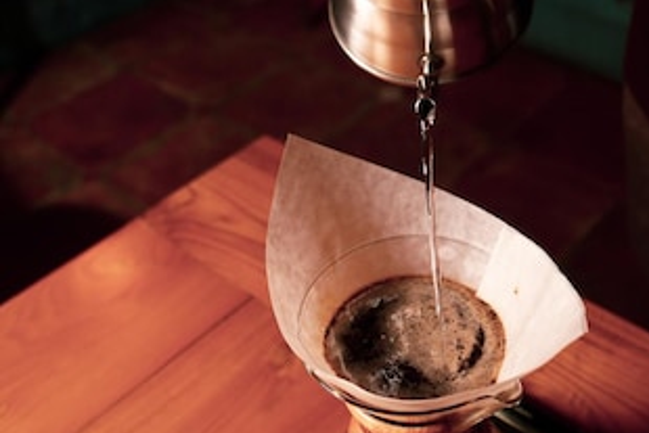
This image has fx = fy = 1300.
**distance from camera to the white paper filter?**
74.6 centimetres

